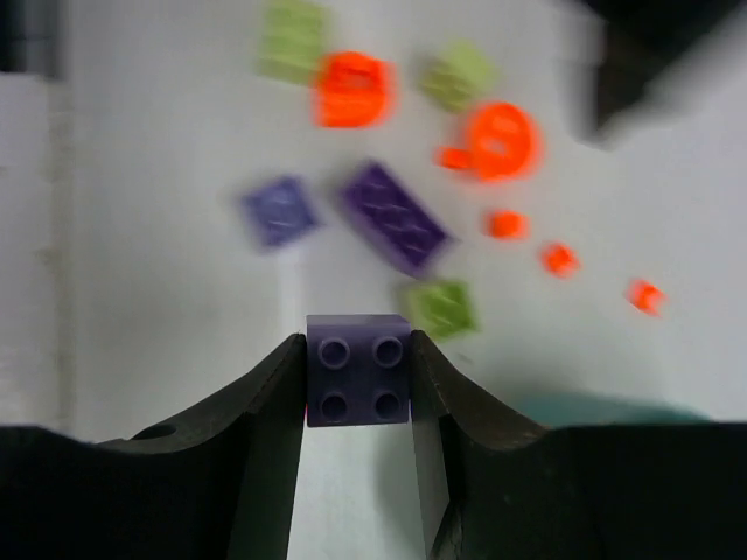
Suppose the lime square brick at (294, 35) and the small purple brick at (356, 372) traded spots. Would the lime square brick at (294, 35) then be farther from the camera than the small purple brick at (356, 372)?
no
Advising a photographer using on-camera flash on two matching objects: which risks being overexposed, the small purple brick at (356, 372) or the lime square brick at (294, 35)?
the small purple brick
